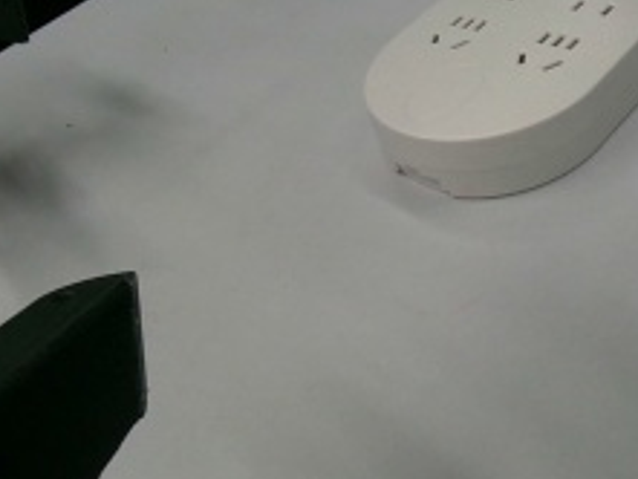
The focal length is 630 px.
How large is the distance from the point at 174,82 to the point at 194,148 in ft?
0.266

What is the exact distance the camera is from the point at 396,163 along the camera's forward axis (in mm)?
249

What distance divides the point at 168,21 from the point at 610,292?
37.5cm

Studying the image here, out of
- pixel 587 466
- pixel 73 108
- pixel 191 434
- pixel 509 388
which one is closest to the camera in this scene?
pixel 587 466

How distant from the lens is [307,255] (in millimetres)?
249

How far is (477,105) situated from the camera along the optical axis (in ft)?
0.734

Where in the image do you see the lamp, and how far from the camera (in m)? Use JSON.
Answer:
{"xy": [547, 41], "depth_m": 0.234}

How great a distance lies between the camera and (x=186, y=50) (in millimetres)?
416

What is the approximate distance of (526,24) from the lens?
0.246m

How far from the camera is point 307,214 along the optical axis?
26.5 centimetres

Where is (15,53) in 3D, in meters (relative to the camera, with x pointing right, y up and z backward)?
(-0.238, 0.147, -0.519)

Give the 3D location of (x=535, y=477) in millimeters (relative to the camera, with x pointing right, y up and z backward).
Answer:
(57, -63, -161)

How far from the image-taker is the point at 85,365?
0.260 ft

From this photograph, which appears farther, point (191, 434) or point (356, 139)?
point (356, 139)

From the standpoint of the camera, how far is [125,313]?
8.9 centimetres

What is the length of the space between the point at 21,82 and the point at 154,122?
16.9 centimetres

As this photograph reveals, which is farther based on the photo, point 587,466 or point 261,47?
point 261,47

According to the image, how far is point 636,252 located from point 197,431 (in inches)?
6.12
